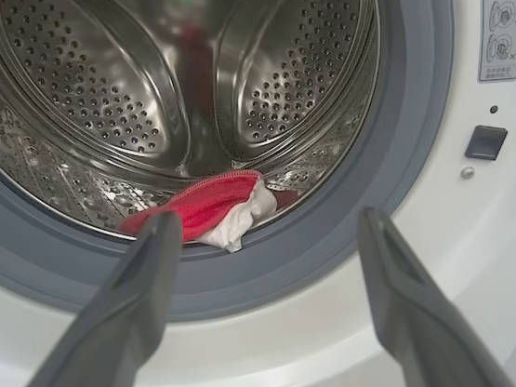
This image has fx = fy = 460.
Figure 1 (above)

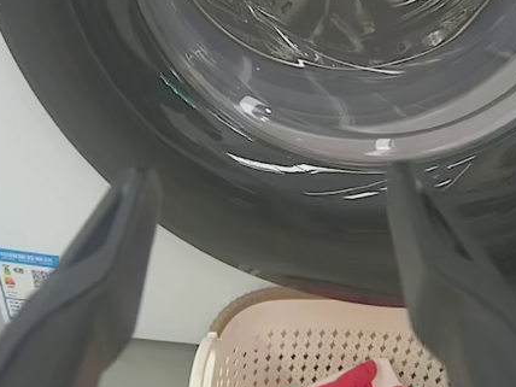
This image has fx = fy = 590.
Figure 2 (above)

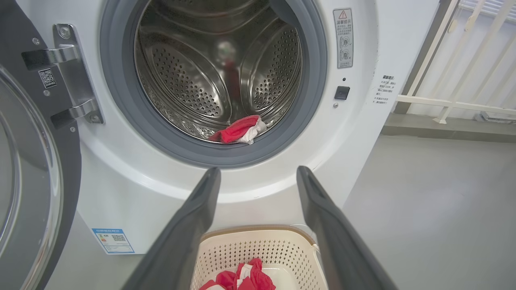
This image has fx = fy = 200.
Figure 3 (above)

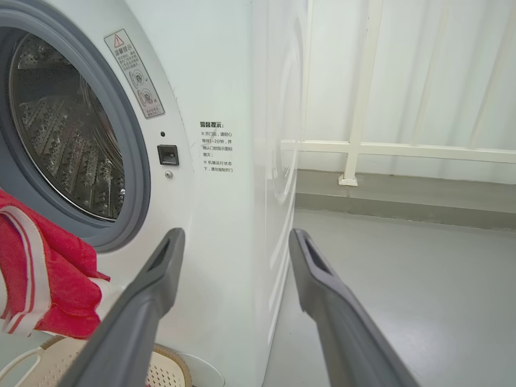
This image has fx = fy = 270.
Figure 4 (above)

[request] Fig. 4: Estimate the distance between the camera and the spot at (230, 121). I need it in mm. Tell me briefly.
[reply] About 236 millimeters.
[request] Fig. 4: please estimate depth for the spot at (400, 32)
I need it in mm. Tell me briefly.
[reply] Approximately 1055 millimeters.
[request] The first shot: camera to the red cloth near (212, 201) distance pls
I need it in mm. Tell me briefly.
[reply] 402 millimeters or so.
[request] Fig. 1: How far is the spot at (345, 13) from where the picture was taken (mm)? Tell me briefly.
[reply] 579 millimeters, roughly.
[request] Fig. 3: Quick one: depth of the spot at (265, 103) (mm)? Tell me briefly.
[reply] 710 millimeters.
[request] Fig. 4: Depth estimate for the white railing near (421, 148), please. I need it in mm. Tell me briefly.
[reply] Its depth is about 1122 millimeters.
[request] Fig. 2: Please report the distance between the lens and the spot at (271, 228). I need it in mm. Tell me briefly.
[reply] It's roughly 484 millimeters from the lens.
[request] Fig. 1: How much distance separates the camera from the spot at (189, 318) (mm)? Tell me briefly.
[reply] Roughly 342 millimeters from the viewpoint.
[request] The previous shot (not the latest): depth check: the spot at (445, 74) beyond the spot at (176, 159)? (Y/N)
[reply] Y
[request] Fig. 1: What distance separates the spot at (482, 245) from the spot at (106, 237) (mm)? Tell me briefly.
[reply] The distance is about 299 millimeters.
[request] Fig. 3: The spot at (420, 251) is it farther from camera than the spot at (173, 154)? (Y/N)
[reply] Y
